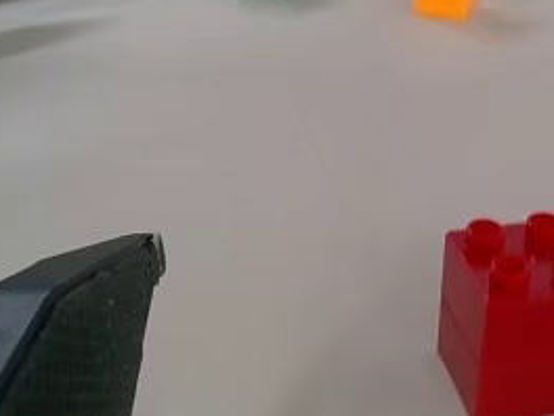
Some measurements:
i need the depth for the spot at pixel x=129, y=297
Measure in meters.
0.094 m.

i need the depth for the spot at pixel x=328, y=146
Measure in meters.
0.333 m.

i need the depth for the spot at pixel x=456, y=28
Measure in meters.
0.462 m.

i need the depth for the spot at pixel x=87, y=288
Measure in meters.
0.084 m.

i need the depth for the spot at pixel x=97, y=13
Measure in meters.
0.494 m.

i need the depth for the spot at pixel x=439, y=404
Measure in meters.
0.205 m.

